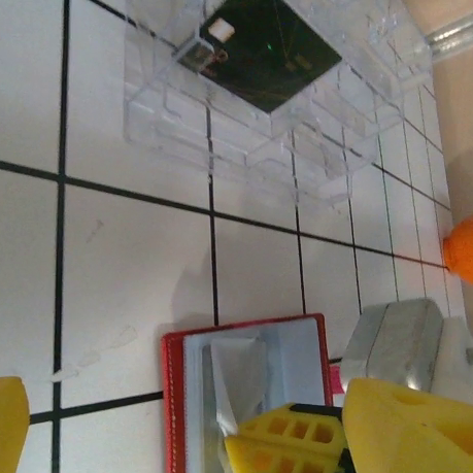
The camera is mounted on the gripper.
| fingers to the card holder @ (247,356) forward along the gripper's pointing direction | 11 cm. |
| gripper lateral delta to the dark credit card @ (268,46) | Right 4 cm. |
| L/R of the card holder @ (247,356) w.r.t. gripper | Right. |
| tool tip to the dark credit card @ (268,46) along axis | 16 cm. |
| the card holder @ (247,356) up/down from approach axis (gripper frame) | Down 9 cm. |
